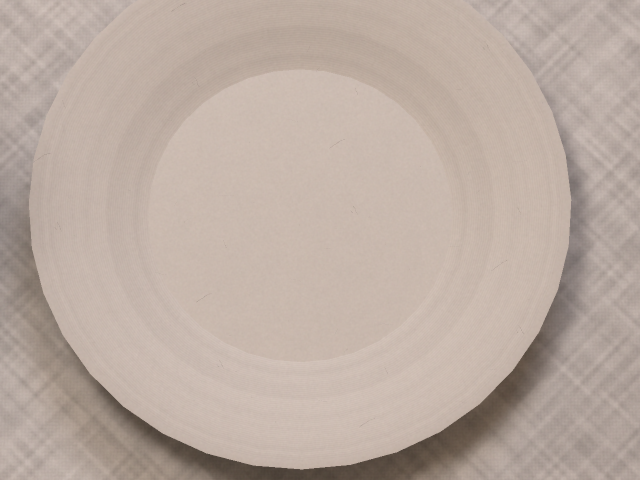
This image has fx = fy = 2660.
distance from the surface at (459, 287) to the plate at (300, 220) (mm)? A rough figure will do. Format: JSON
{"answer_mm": 64}
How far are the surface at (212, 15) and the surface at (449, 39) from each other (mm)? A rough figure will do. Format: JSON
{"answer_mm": 89}
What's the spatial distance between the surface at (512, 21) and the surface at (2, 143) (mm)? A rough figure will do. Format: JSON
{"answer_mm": 197}
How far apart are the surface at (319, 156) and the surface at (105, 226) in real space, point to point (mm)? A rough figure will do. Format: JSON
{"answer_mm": 84}
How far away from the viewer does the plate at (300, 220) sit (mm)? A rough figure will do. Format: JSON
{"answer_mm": 982}
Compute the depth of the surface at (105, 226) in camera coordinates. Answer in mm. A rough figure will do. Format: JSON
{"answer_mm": 975}
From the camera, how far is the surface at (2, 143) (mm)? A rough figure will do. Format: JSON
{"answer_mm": 994}
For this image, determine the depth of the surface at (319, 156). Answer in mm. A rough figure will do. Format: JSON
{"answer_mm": 989}
